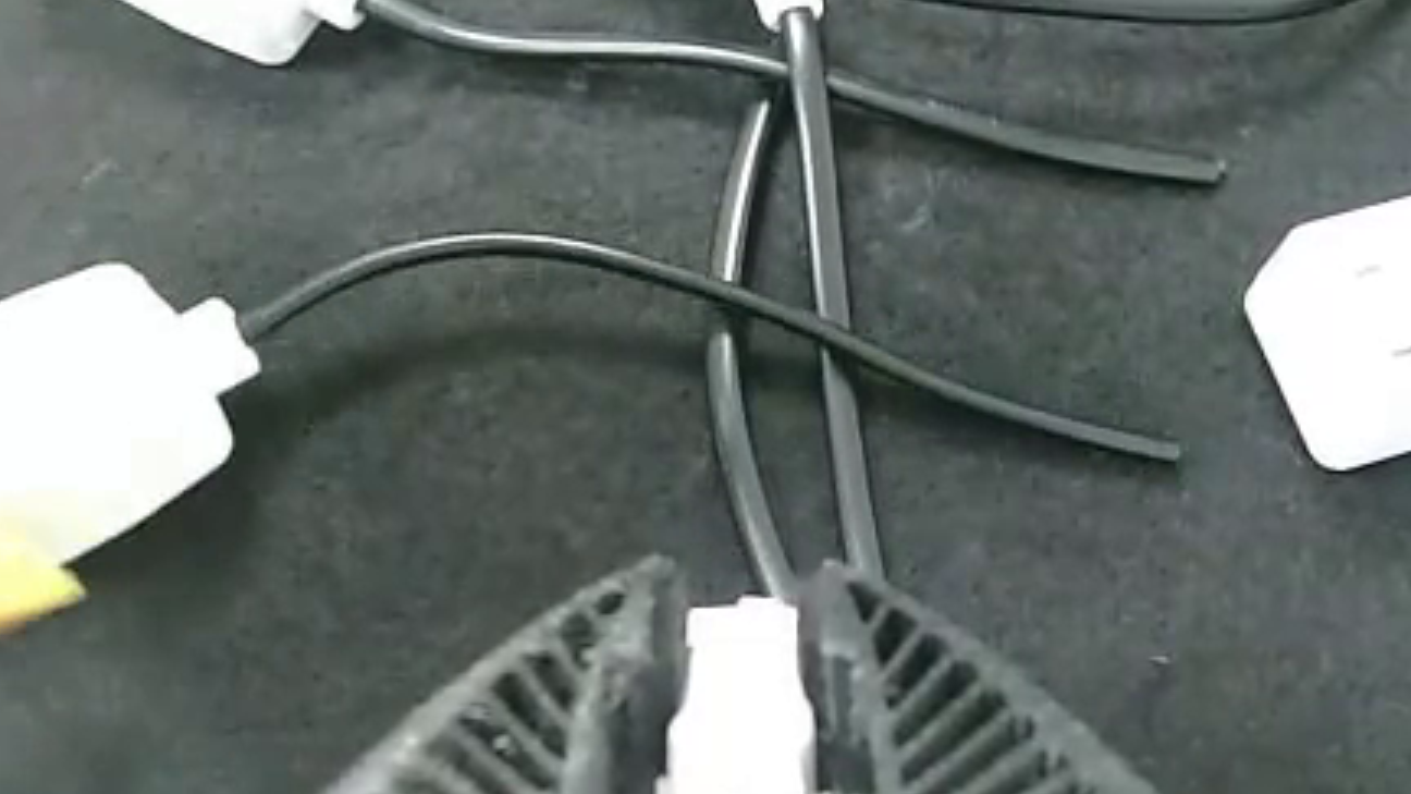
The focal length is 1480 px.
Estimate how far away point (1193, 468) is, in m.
0.20
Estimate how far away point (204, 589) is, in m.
0.20
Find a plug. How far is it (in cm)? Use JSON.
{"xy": [729, 769], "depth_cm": 11.6}
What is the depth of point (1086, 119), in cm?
22.1
